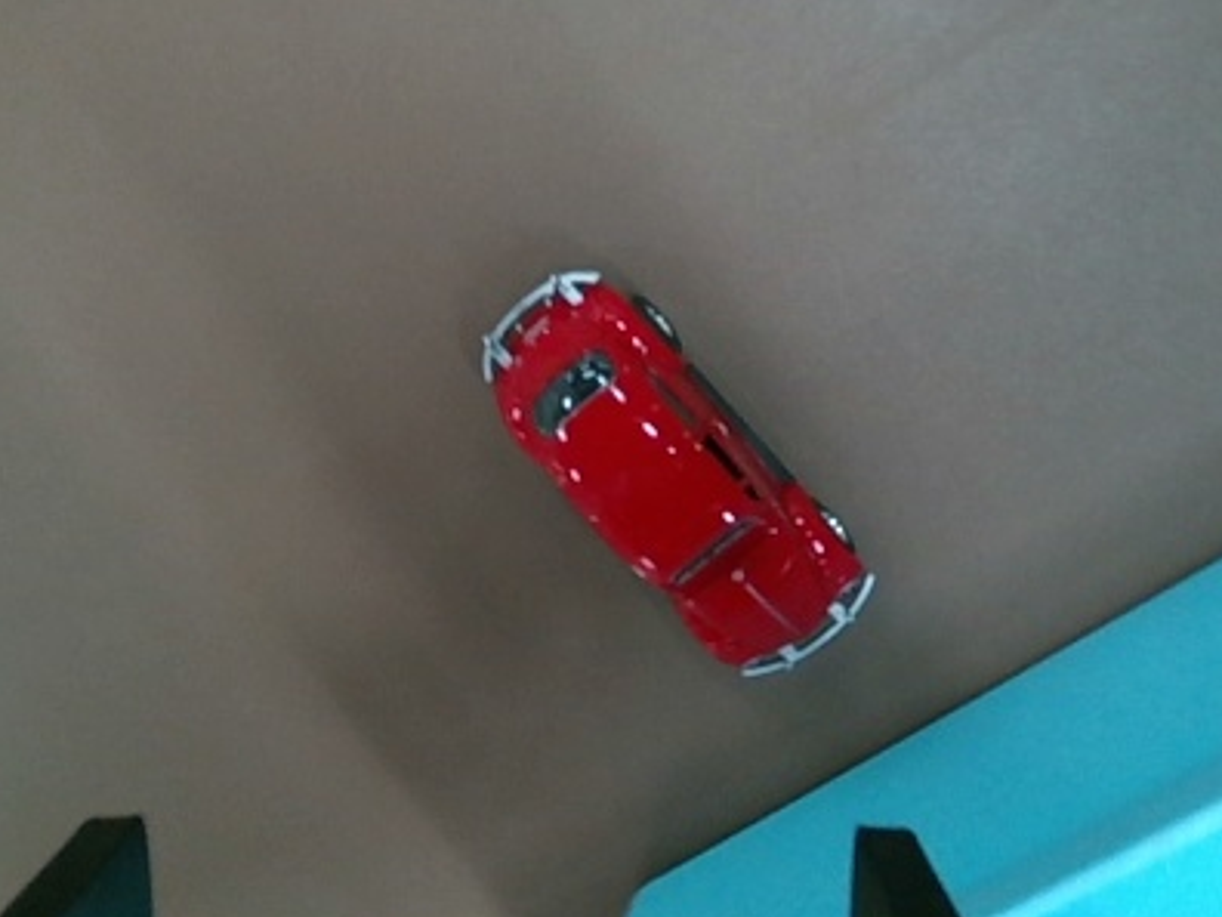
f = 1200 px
**For the car, is its width over 7cm?
A. No
B. Yes**
A. No

**Next: overall length of the car.
A. 26cm
B. 12cm
C. 56cm
D. 6cm**
B. 12cm

